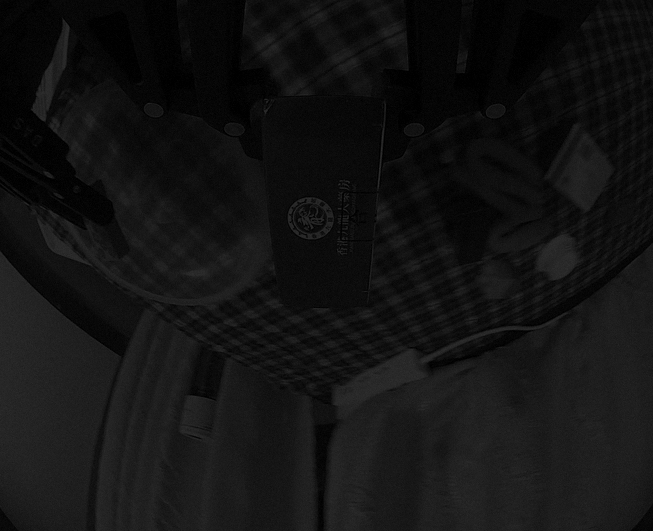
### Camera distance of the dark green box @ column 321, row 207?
About 0.080 meters

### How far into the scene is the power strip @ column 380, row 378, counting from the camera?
About 0.412 meters

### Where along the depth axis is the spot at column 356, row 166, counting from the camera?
About 0.074 meters

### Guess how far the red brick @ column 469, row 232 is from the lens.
About 0.218 meters

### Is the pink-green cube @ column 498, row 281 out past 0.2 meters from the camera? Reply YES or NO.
YES

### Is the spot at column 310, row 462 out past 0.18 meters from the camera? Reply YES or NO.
YES

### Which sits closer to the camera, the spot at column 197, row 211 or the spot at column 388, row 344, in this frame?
The spot at column 197, row 211

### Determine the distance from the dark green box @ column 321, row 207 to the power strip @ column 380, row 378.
About 0.398 meters

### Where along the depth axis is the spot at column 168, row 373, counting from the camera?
About 0.945 meters

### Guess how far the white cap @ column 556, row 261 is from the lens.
About 0.246 meters

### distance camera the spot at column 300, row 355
About 0.401 meters

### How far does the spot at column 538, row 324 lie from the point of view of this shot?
About 0.376 meters

